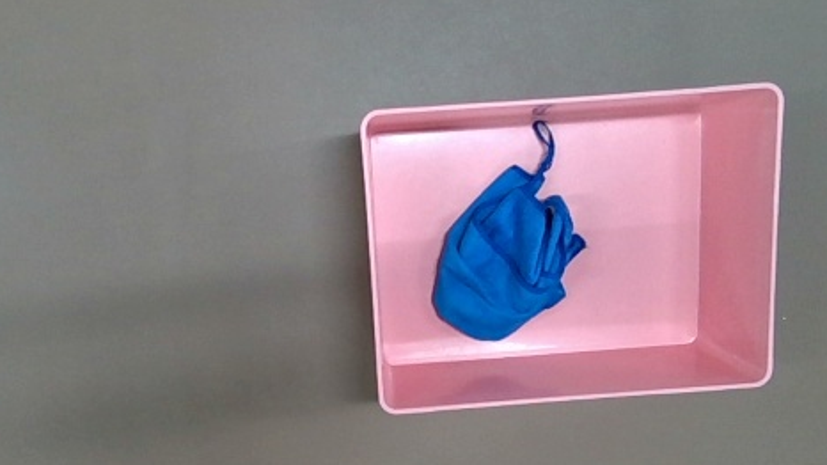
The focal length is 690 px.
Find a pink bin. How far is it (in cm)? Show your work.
Location: (668, 176)
Endpoints: (371, 262), (775, 235)
Size in the image = sqrt((775 - 371)^2 + (262 - 235)^2) = 405 px
Real size: about 33.0 cm
Depth = focal length * real size / size in the image = 690 * 33.0 / 405 = 56.2 cm
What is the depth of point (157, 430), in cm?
66.5
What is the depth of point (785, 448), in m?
0.667
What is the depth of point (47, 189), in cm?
62.2
